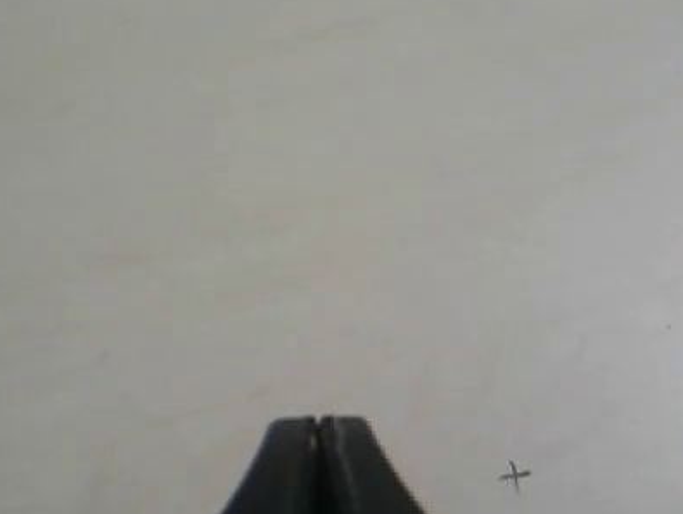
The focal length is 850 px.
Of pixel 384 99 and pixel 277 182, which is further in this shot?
pixel 384 99

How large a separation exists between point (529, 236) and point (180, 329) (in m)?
0.128

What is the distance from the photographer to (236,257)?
0.883ft

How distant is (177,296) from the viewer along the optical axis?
0.257 m

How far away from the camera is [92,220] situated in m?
0.264

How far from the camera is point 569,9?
0.375m

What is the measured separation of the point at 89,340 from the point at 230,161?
0.265 ft

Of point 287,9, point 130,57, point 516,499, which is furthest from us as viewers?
point 287,9

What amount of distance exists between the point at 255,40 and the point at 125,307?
0.406 feet

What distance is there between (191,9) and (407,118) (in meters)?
0.092

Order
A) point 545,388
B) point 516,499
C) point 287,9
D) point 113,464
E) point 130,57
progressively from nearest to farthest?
point 113,464, point 516,499, point 545,388, point 130,57, point 287,9

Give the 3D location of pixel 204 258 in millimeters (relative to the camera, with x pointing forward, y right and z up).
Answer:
(266, -43, -1)

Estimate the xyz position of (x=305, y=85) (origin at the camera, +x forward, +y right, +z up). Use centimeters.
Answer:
(31.5, -1.4, 6.4)

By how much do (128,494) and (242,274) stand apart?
7.6 cm

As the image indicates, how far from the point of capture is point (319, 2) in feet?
1.117

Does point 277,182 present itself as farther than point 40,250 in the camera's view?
Yes

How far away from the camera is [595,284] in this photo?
297 mm

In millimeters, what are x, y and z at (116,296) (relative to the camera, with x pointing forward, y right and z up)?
(252, -67, -12)

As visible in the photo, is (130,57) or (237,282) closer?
(237,282)

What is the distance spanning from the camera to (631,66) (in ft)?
1.194

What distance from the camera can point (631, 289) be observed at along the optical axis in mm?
300

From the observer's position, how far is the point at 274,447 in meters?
0.105

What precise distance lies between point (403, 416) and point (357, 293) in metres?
0.043
